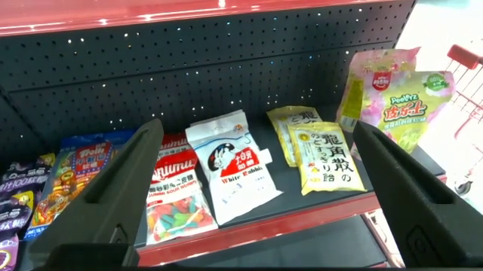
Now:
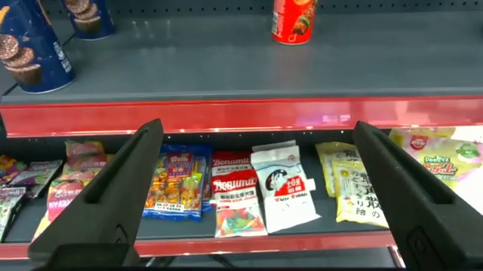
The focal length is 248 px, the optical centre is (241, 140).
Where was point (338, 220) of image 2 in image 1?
[304, 192]
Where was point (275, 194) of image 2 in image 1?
[222, 174]
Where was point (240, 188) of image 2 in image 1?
[174, 174]
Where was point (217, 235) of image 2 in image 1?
[150, 242]
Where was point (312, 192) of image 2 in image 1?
[268, 165]
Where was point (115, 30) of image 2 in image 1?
out of view
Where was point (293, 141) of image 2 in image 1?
[239, 111]
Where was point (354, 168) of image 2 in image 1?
[314, 131]
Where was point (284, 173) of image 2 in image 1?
[231, 147]
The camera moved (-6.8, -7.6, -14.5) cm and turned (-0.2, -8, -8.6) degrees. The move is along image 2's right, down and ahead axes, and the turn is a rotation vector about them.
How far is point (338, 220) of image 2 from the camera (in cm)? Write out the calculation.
In image 1: (304, 192)
Lens distortion: small
With the camera's turn undone = (304, 192) rotated by (0.2, 8, 8.6) degrees = (333, 205)
Shift in y = 205 - 220 = -15 px
Pixels from centre = 205 - 140 = 65 px
Depth = (focal length * move down - pixels from centre * move ahead) / shift = (248 * (-7.6) - 65 * (-14.5)) / (-15) = (-1884.8 - (-942.5)) / (-15) = -942.3 / (-15) = 62.8 cm
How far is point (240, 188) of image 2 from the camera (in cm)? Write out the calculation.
In image 1: (174, 174)
Lens distortion: small
With the camera's turn undone = (174, 174) rotated by (0.2, 8, 8.6) degrees = (206, 165)
Shift in x = 206 - 240 = -34 px
Pixels from centre = 206 - 241 = -35 px
Depth = (focal length * move right - pixels from centre * move ahead) / shift = (248 * (-6.8) - (-35) * (-14.5)) / (-34) = (-1686.4 - 507.5) / (-34) = -2193.9 / (-34) = 64.5 cm
